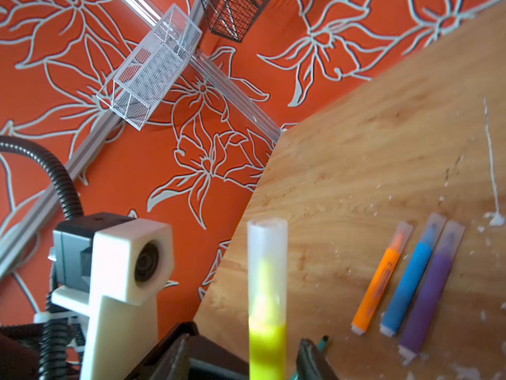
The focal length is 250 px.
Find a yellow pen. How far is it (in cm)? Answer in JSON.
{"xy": [268, 365], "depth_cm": 9.7}
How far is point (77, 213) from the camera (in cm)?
14.6
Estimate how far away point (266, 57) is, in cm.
67.1
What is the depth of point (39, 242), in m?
0.548
